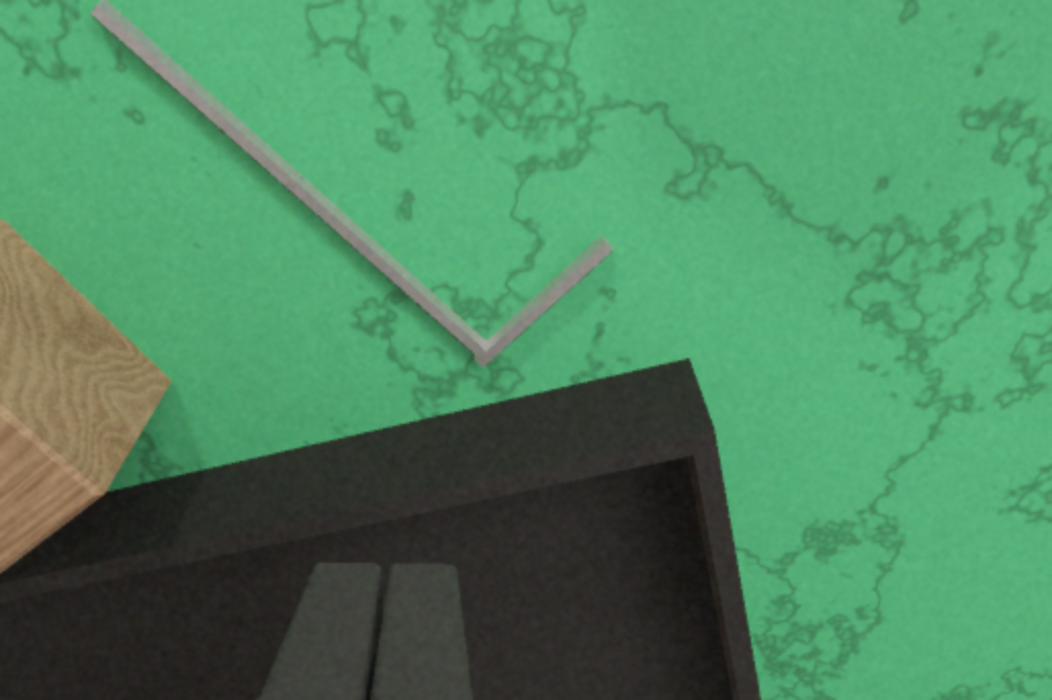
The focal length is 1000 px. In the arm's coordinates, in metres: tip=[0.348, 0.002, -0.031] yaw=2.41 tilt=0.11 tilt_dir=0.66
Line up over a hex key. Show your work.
Hex key: at (336, 215)
Going straight down, the gripper lands at: (418, 397)
Offset right in the picture ≈ -0.012 m
Offset up in the picture ≈ 0.033 m
Picture right, in the arm's axes = (cos(yaw), sin(yaw)) = (cos(2.41), sin(2.41)) = (-0.744, 0.668)
Picture up, in the arm's axes = (-sin(yaw), cos(yaw)) = (-0.668, -0.744)
Move = offset right × picture right + offset up × picture up = -0.012 × (-0.744, 0.668) + 0.033 × (-0.668, -0.744) = (-0.013, -0.033) m
Goal = tip + move = (0.348, 0.002) + (-0.013, -0.033) = (0.335, -0.031) m
Distance to move = √((-0.013)² + (-0.033)²) = 0.035 m
Lined up before moving (within 0.02 m)? 0.035 ≥ 0.02, so no
